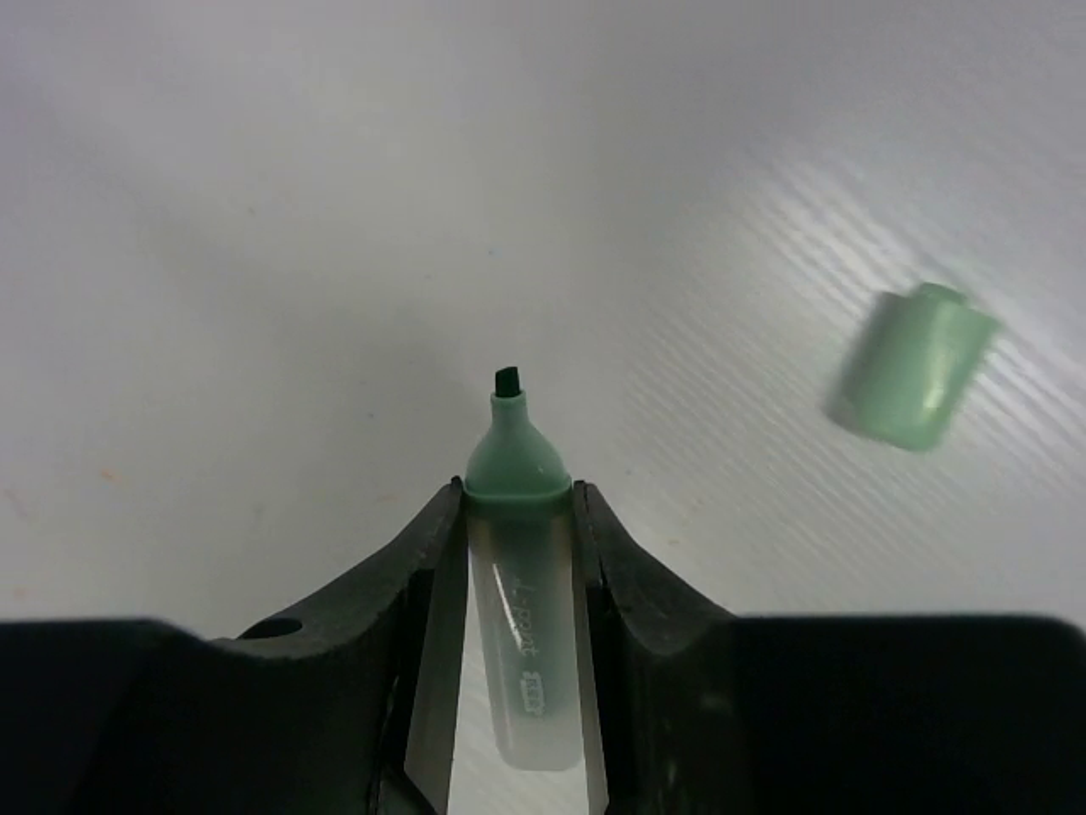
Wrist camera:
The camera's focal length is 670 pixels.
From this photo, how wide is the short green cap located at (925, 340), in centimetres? About 3.2 cm, judging by the image.
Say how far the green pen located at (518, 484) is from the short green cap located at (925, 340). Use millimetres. It comes to 125 mm.
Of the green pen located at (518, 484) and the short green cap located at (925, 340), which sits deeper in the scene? I'd go with the short green cap.
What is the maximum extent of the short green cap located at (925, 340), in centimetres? I'd guess 4.6 cm.
